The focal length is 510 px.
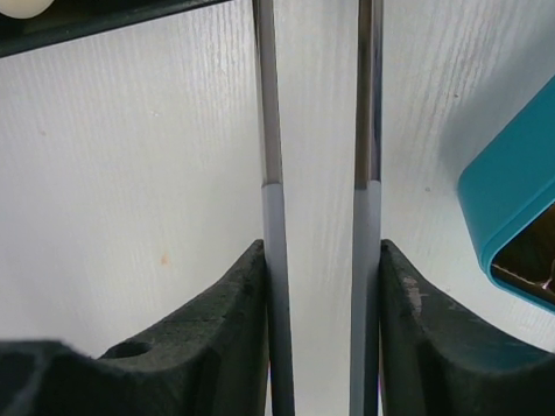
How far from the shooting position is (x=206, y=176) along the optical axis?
27.8 cm

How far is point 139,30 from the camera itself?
0.749 ft

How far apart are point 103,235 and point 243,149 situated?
0.110 m

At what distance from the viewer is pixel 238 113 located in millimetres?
251

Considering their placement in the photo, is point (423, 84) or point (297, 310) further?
point (297, 310)

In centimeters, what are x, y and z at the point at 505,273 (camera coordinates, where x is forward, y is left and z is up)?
(23.6, -11.1, -3.2)

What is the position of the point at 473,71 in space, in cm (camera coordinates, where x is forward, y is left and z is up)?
(22.5, -9.2, 6.4)

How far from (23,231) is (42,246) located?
0.014m

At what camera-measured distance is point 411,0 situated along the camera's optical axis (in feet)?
0.680

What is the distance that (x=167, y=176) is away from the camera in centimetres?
28.1

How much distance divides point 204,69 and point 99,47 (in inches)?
1.87

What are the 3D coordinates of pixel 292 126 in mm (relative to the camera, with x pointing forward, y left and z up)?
(253, -8, 41)

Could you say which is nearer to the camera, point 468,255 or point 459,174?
point 459,174

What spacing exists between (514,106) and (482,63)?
0.030m

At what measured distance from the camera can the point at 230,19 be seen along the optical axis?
0.221 meters

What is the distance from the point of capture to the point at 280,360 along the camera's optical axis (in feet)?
0.403

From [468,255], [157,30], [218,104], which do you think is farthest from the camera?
[468,255]

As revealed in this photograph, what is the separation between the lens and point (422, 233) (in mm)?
293

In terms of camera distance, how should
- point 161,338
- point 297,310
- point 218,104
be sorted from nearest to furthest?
point 161,338 → point 218,104 → point 297,310

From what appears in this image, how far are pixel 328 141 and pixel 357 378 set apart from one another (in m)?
0.158

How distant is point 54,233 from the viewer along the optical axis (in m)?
0.317

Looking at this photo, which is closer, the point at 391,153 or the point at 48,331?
the point at 391,153

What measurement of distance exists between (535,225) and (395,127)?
0.084 metres
